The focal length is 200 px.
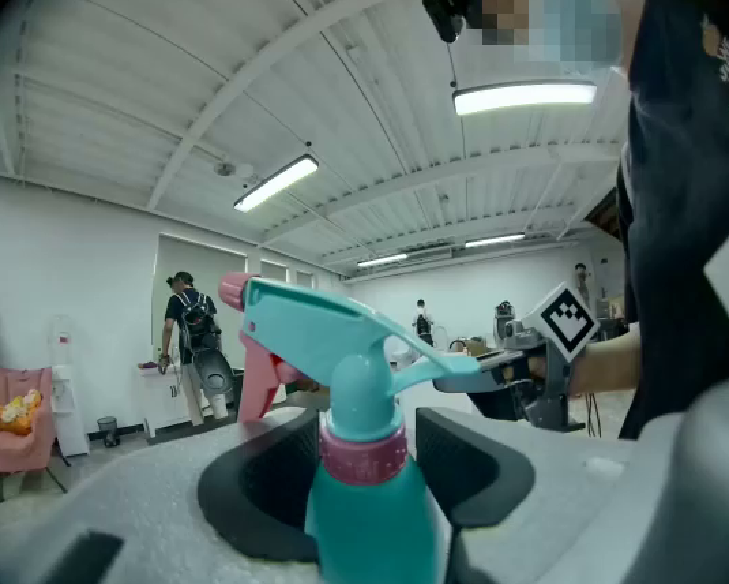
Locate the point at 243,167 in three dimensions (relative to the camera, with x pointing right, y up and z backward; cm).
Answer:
(-113.6, 119.5, -165.0)

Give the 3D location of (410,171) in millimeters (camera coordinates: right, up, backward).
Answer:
(572, 1530, -2391)

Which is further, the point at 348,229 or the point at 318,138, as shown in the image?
the point at 348,229

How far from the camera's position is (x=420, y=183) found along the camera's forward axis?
7.766ft

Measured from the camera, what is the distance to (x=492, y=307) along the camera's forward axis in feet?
14.56

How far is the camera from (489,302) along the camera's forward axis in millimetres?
4475

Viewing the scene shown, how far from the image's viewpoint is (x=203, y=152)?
1.60 m

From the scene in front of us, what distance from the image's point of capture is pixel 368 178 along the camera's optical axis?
249.7 cm

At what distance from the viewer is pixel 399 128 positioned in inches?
68.97

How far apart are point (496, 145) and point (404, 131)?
110.7 centimetres

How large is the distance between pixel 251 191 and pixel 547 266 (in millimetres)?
5963

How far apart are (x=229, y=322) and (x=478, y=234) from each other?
5.15 metres

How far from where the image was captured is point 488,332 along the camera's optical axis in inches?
173.88

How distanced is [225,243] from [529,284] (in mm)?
6416

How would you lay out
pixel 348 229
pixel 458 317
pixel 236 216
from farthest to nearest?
1. pixel 458 317
2. pixel 348 229
3. pixel 236 216

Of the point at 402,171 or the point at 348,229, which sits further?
the point at 348,229

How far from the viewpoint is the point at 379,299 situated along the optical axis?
18.080 ft

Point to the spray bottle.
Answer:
[361, 523]
